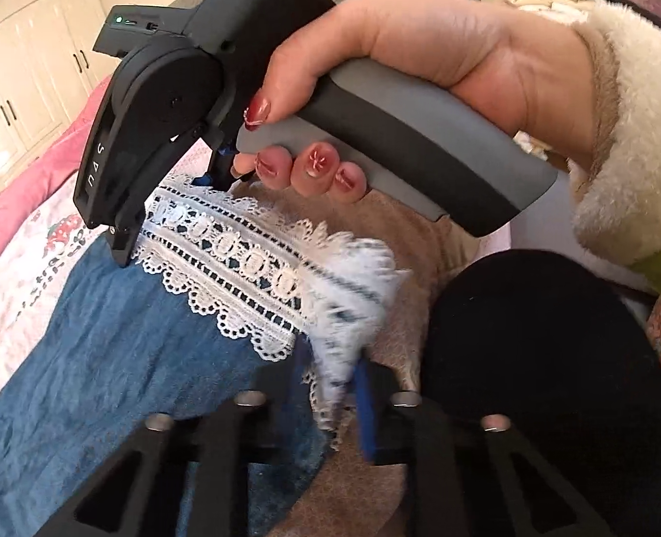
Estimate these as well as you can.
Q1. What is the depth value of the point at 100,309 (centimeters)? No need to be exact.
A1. It's about 15 centimeters away.

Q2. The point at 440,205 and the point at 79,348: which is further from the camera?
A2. The point at 79,348 is more distant.

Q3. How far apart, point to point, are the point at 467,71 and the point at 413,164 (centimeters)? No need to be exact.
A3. About 4 centimeters.

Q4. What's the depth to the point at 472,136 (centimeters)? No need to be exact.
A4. I'd estimate 8 centimeters.

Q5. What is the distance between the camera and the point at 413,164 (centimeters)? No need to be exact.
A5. Maybe 9 centimeters.

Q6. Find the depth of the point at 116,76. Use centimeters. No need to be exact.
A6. Somewhere near 7 centimeters.

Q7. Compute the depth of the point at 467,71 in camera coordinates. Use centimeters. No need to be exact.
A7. Close to 7 centimeters.

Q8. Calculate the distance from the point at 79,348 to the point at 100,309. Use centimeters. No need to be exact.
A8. I'd say 3 centimeters.

